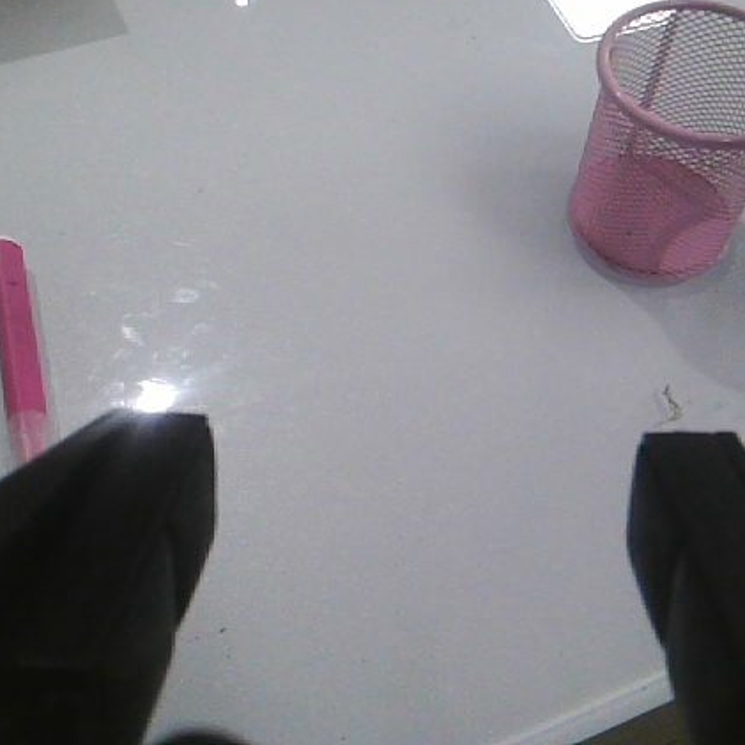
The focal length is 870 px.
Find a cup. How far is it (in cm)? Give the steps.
Location: (705, 85)
Edges: (597, 255), (742, 12)
Size in pixels = √((742 - 597)² + (255 - 12)²) = 283 px
Actual size ≈ 12.3 cm
Distance from the camera = focal length · actual size / size in pixels = 870 · 12.3 / 283 = 37.8 cm
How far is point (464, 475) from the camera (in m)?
0.352
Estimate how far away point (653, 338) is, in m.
0.393
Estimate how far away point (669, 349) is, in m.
0.390
